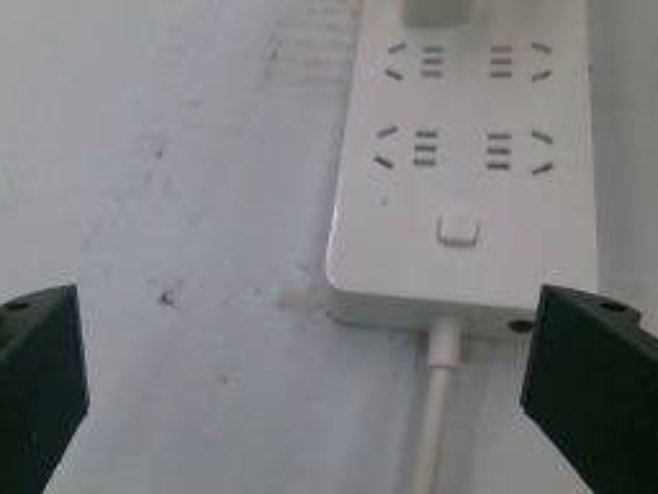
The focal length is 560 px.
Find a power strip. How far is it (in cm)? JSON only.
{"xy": [463, 209], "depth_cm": 19.1}
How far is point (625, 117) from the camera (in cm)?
22.7
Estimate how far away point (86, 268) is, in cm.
24.6
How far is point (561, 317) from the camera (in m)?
0.10
